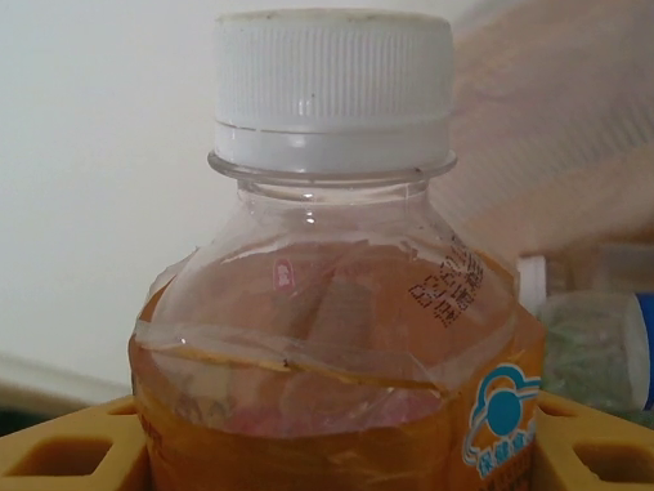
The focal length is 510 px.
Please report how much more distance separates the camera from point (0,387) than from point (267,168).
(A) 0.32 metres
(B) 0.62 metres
(B) 0.62 metres
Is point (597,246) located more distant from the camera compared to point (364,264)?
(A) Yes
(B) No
(A) Yes
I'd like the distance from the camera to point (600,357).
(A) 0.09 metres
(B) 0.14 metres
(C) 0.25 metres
(C) 0.25 metres
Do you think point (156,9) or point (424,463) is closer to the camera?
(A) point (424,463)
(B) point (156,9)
(A) point (424,463)
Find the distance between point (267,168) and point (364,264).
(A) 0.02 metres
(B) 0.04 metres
(A) 0.02 metres
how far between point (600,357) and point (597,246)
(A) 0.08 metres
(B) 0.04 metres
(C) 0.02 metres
(A) 0.08 metres
